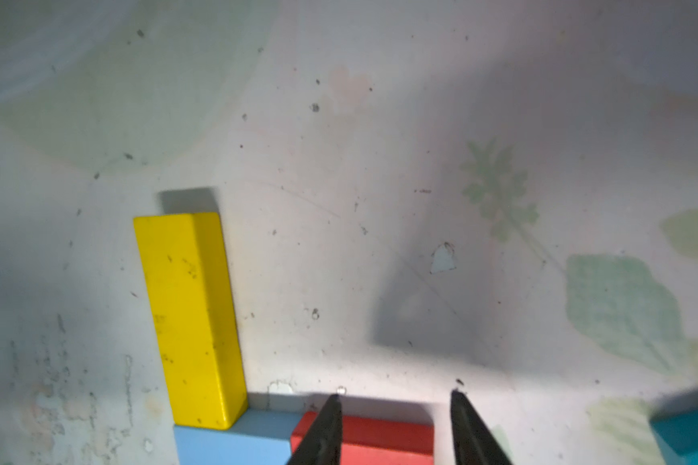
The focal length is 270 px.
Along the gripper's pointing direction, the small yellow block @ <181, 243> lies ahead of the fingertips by 0.034 meters.
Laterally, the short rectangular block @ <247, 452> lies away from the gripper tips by 0.063 meters left.
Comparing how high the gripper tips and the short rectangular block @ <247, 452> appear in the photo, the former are higher.
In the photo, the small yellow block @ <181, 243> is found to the left of the gripper.
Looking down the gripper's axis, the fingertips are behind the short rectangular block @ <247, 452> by 0.006 meters.
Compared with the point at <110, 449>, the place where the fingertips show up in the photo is higher.
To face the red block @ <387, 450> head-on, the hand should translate 0.001 meters left and 0.026 meters down.
